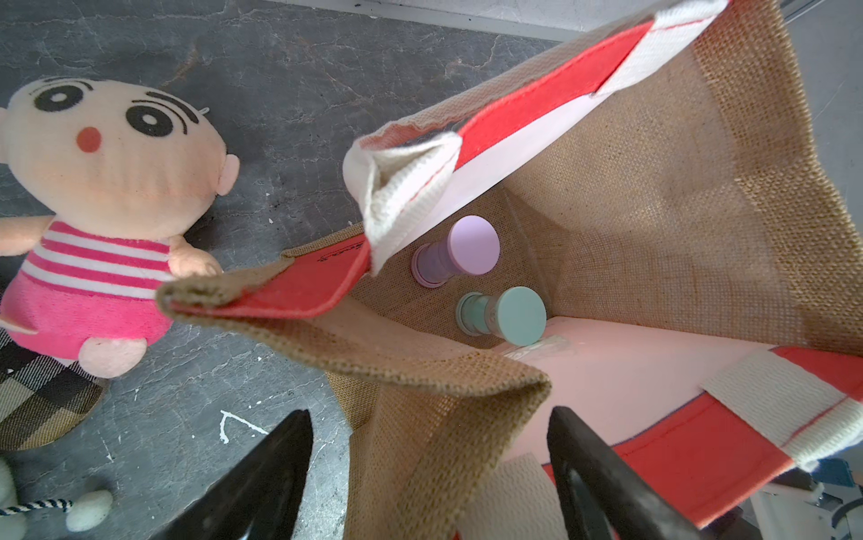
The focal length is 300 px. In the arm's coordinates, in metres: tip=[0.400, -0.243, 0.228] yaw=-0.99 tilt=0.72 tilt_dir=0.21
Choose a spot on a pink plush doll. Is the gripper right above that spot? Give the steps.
Pink plush doll: pixel (112, 150)
Going straight down, the gripper lands at: (363, 357)
Gap right in the image ≈ -0.163 m
Gap up in the image ≈ 0.126 m
Image right, in the arm's axes = (cos(yaw), sin(yaw)) = (cos(-0.99), sin(-0.99)) = (0.549, -0.836)
Image up, in the arm's axes = (-sin(yaw), cos(yaw)) = (0.836, 0.549)
Move = gap right · image right + gap up · image up = -0.163 · (0.549, -0.836) + 0.126 · (0.836, 0.549) = (0.016, 0.205) m
New position = tip + move = (0.400, -0.243) + (0.016, 0.205) = (0.416, -0.038) m
Distance to move = √(0.016² + 0.205²) = 0.206 m
Lined up (within 0.02 m)? 0.206 ≥ 0.02, so no
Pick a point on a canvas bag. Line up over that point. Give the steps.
Canvas bag: pixel (672, 218)
Going straight down, the gripper lands at: (363, 357)
Gap right in the image ≈ 0.176 m
Gap up in the image ≈ 0.093 m
Image right, in the arm's axes = (cos(yaw), sin(yaw)) = (cos(-0.99), sin(-0.99)) = (0.549, -0.836)
Image up, in the arm's axes = (-sin(yaw), cos(yaw)) = (0.836, 0.549)
Move = gap right · image right + gap up · image up = 0.176 · (0.549, -0.836) + 0.093 · (0.836, 0.549) = (0.174, -0.096) m
New position = tip + move = (0.400, -0.243) + (0.174, -0.096) = (0.574, -0.339) m
Distance to move = √(0.174² + (-0.096)²) = 0.199 m
Lined up before the move (within 0.02 m)? 0.199 ≥ 0.02, so no
